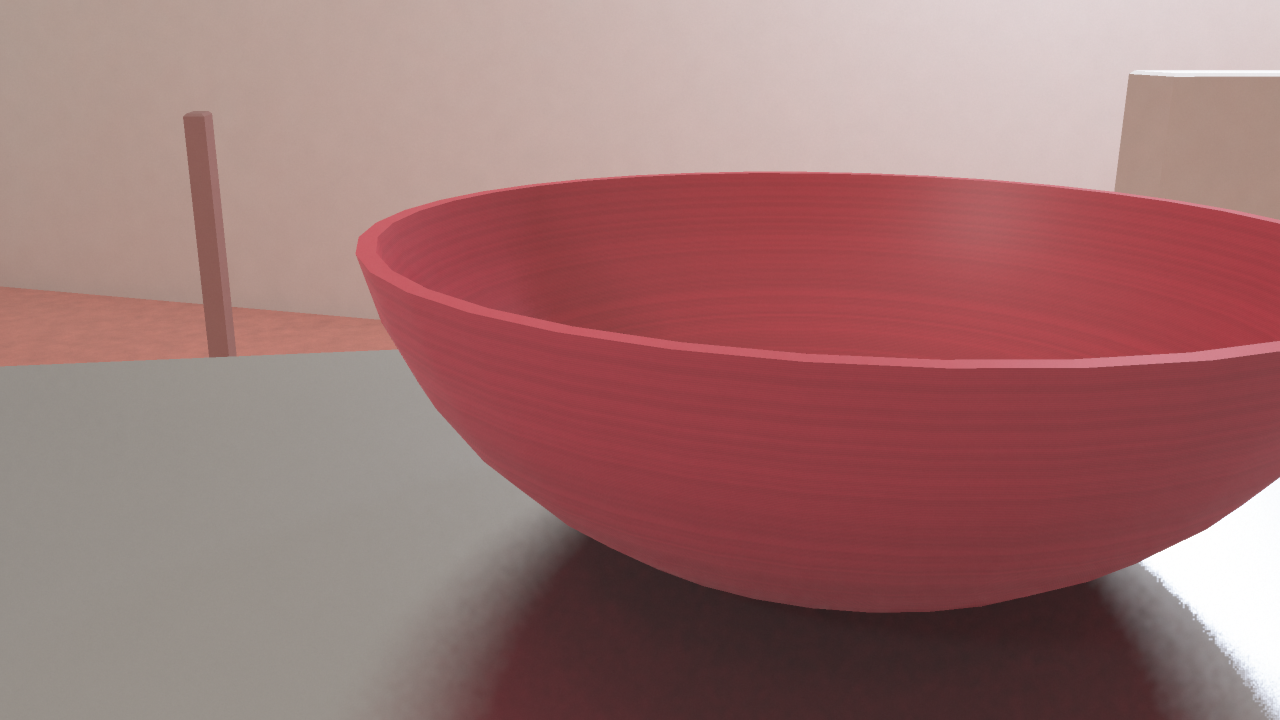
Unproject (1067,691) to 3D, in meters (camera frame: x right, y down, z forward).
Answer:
(0.056, 0.044, 0.147)

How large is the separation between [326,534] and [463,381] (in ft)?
0.216

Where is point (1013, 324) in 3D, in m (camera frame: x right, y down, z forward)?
(0.080, -0.008, 0.239)

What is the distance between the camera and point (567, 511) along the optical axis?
15.0cm

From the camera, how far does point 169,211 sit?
3.575 m

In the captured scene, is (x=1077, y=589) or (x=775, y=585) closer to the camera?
(x=775, y=585)

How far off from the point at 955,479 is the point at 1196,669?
62 millimetres

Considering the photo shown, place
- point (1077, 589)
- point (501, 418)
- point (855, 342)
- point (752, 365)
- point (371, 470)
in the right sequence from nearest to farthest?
point (752, 365) → point (501, 418) → point (1077, 589) → point (371, 470) → point (855, 342)

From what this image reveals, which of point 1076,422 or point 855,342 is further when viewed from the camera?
point 855,342

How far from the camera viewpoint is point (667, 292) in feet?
0.826

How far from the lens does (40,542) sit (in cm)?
18.8

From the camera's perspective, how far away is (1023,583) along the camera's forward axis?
0.140m

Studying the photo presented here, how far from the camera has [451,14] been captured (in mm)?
3115

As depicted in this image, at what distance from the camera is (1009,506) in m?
0.122

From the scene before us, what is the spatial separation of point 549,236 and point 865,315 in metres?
0.074

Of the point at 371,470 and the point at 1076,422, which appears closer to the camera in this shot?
the point at 1076,422

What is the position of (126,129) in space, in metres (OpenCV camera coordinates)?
(-1.631, -0.732, 3.539)

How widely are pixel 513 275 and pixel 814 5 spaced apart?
2780mm

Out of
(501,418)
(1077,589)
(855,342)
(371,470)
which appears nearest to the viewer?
(501,418)

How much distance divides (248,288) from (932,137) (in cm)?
215.3

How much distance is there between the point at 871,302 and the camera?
0.834 feet

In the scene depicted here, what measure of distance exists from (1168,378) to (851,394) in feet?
0.106

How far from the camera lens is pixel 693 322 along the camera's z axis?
25.1 centimetres
